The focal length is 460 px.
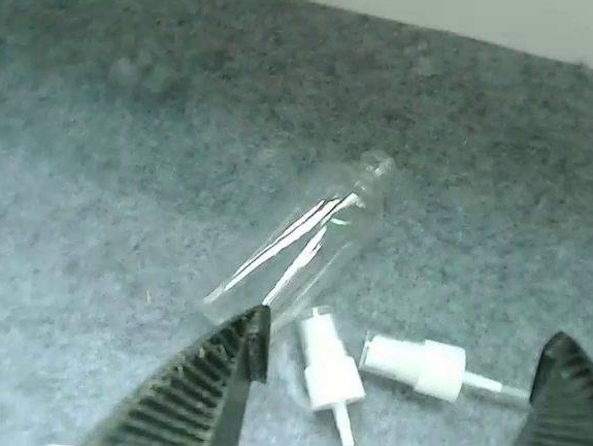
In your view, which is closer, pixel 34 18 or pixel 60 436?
pixel 60 436

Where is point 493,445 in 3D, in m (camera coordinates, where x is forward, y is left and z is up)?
(0.197, -0.084, -0.095)

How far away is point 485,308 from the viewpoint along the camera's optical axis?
21.9 cm

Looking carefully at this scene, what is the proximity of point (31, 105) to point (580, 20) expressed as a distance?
31.7 centimetres

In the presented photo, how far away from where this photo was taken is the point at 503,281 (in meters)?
0.224

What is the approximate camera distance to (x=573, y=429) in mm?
82

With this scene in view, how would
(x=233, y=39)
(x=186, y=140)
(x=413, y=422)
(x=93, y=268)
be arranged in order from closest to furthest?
(x=413, y=422) → (x=93, y=268) → (x=186, y=140) → (x=233, y=39)

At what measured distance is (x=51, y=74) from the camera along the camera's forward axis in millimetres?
287

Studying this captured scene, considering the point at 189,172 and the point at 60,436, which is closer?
the point at 60,436

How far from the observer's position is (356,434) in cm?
20.1

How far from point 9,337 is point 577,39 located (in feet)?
1.126

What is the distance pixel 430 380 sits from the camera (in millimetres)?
193

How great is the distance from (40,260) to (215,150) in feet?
0.346

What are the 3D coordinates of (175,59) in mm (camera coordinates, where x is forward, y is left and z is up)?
(288, 74, 100)

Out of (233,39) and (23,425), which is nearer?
(23,425)

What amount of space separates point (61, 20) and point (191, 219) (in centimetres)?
17.2

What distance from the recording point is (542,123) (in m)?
0.256

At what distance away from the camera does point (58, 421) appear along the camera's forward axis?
0.208 meters

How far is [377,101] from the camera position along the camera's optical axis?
0.879 ft

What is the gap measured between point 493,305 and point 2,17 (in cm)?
34.7

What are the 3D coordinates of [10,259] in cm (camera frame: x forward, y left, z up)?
(23.9, 14.5, -1.9)

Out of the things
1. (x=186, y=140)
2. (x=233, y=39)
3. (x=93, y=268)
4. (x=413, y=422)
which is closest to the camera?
(x=413, y=422)
